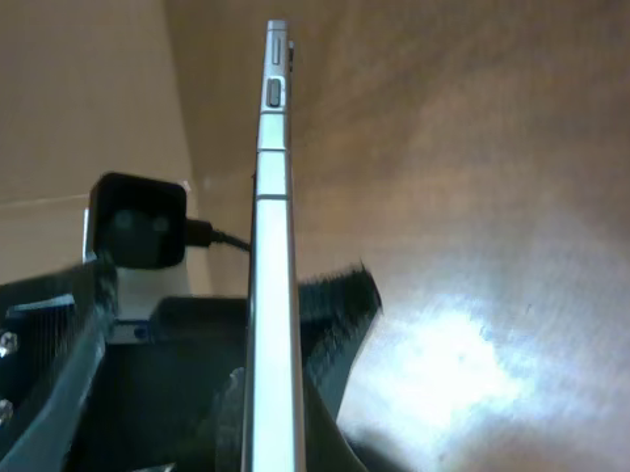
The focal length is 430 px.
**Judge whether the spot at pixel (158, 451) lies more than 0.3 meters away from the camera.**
Nope

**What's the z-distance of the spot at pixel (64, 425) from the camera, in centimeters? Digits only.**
11.2

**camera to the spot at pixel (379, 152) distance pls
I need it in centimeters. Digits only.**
33.3

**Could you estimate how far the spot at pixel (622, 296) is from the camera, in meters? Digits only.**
0.205

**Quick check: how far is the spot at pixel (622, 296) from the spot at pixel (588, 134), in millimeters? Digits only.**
76

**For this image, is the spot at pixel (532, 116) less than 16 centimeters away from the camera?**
Nope

